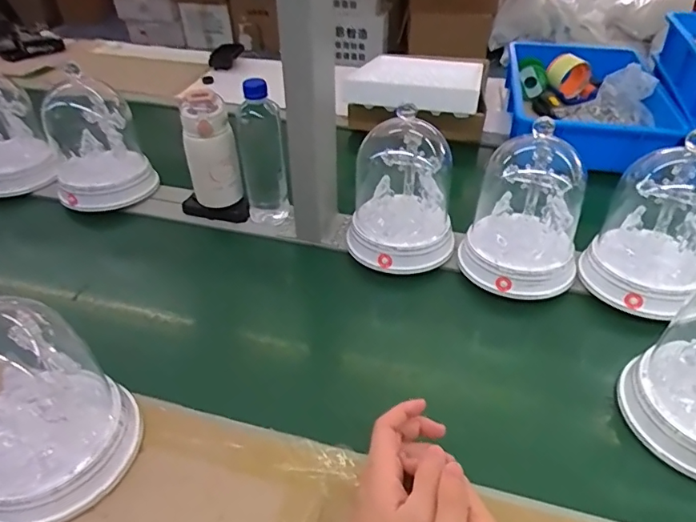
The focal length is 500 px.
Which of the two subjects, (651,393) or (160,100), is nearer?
(651,393)

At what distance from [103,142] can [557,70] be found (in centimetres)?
92.1

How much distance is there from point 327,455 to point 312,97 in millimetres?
398

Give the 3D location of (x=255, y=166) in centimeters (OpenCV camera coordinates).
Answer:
(-14.0, -14.3, 75.5)

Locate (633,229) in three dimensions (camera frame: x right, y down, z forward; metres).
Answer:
(0.376, -0.042, 0.659)

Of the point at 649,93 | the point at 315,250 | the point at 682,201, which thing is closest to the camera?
the point at 682,201

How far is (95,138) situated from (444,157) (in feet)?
1.826

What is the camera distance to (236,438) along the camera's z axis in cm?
49.5

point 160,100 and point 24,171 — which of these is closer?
point 24,171

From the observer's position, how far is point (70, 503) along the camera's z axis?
434 mm

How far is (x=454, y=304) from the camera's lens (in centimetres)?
73.7

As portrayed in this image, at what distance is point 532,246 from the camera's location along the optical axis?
66.0cm

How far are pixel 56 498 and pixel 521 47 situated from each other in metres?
1.175

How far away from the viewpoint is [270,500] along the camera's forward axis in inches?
17.37

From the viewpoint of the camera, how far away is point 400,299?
0.792m

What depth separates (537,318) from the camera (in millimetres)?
701

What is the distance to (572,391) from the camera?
761mm

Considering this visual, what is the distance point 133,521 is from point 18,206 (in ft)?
2.081

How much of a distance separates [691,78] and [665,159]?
1.416 ft

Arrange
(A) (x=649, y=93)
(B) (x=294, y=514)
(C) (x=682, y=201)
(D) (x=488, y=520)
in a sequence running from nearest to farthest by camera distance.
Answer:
1. (D) (x=488, y=520)
2. (B) (x=294, y=514)
3. (C) (x=682, y=201)
4. (A) (x=649, y=93)

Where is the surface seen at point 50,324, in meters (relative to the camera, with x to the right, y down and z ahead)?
(-0.258, 0.055, 0.433)

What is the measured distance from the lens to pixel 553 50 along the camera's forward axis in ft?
3.751

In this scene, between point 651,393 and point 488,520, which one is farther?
point 651,393
